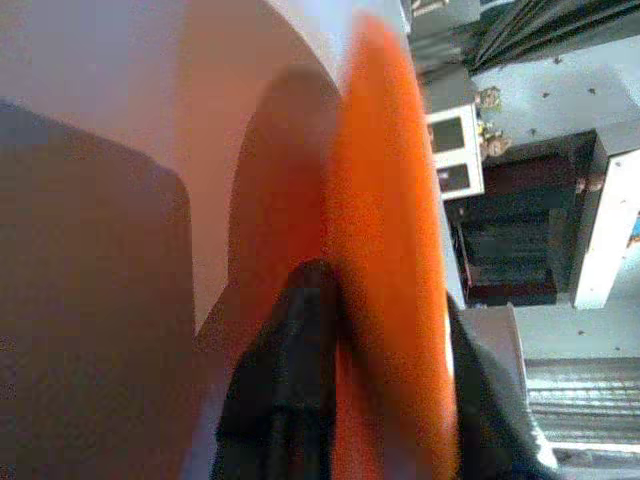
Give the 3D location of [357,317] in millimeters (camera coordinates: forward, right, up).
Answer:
(71, 6, -14)

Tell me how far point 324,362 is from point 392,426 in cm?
1.5

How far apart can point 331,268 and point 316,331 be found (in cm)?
2.0

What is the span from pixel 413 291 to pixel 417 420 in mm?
19

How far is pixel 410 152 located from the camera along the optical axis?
58 millimetres

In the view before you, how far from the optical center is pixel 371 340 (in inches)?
2.65

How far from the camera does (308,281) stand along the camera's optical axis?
0.264ft

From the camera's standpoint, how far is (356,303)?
0.235 feet

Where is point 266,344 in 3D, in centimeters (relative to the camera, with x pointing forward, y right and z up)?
(6.8, -0.9, -1.8)

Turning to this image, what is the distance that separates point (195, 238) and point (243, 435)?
0.051m

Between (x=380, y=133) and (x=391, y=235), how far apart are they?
0.015m

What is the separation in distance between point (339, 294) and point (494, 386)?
0.032 metres

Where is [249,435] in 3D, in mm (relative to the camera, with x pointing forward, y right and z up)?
(60, -11, -29)

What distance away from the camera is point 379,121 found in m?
0.062

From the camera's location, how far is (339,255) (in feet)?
0.271

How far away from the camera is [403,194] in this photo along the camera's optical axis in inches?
2.29

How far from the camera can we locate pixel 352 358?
74 millimetres

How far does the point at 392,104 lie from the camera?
6.0 cm
